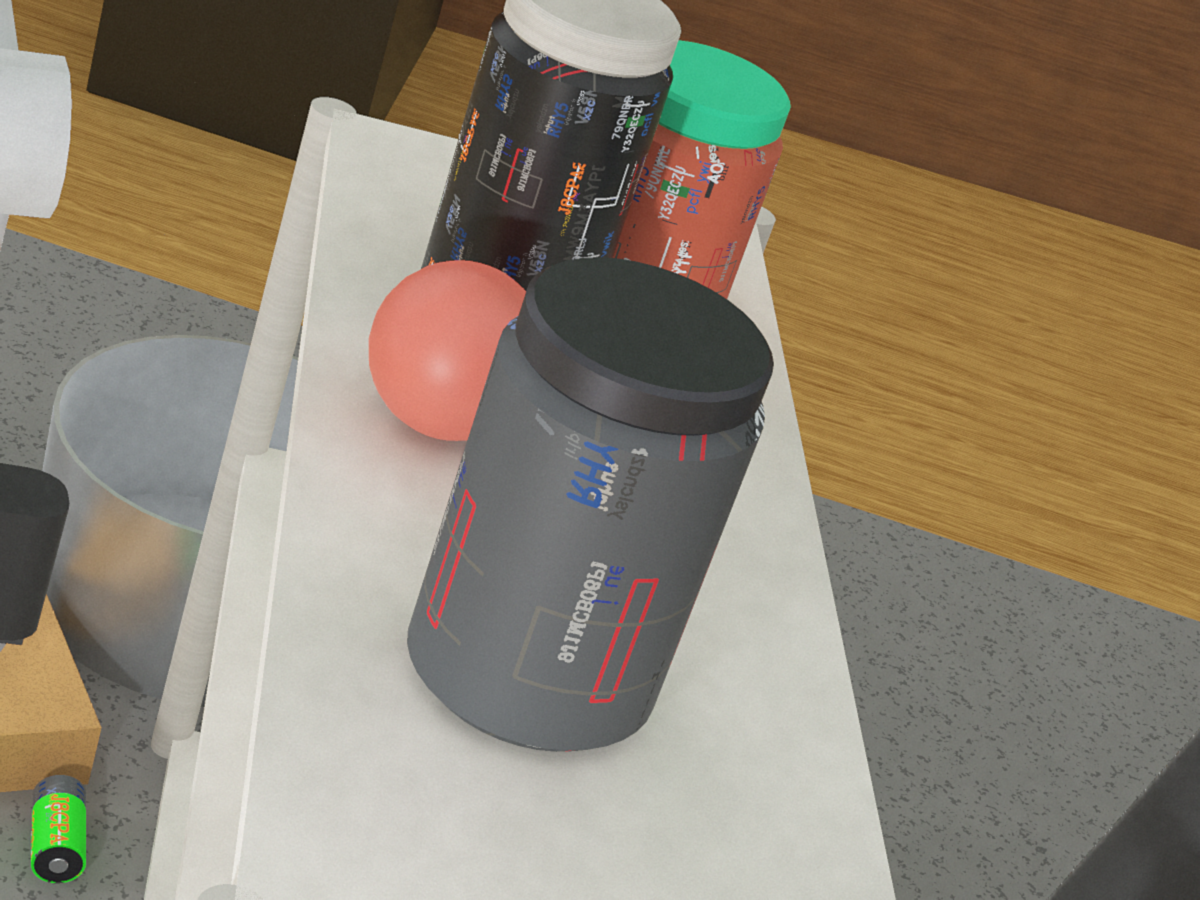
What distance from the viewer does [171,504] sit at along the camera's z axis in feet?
4.716

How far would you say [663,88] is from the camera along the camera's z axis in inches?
34.55

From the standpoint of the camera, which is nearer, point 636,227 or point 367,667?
point 367,667

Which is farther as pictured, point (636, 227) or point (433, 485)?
point (636, 227)

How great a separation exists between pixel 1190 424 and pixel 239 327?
2066 millimetres

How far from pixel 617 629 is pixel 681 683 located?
0.086 meters

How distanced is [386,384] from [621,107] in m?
0.133

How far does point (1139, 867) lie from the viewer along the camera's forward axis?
84.0 cm

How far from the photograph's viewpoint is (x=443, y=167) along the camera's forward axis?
3.452ft

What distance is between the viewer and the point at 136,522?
4.064ft

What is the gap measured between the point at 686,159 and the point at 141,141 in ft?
7.712

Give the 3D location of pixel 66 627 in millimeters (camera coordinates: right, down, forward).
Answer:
(-290, 97, 1297)

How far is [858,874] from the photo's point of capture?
73.1cm

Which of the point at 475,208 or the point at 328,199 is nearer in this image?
the point at 475,208

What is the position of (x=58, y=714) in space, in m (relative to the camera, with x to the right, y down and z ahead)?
(-0.272, 0.133, 1.200)

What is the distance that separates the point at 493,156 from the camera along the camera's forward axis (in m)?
0.880

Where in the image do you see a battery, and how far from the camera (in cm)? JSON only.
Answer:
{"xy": [58, 829], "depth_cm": 115.4}

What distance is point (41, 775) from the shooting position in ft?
3.952
